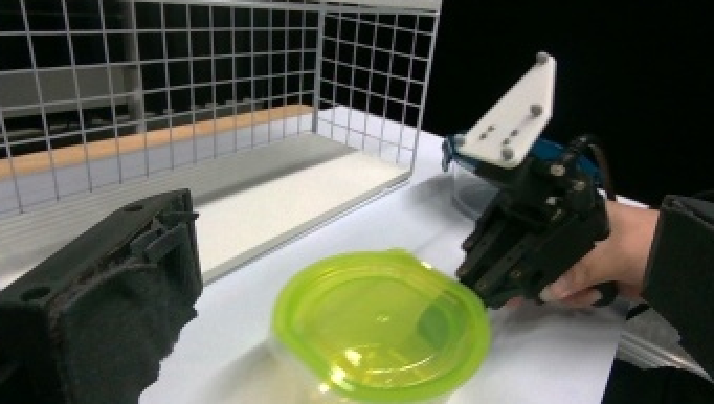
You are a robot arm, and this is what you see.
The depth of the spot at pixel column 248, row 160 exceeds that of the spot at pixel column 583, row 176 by twenty-four centimetres.
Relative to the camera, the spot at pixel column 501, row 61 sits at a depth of one hundred twenty-three centimetres.
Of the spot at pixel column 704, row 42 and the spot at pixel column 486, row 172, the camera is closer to the spot at pixel column 486, row 172.
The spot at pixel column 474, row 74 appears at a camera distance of one hundred twenty-nine centimetres.
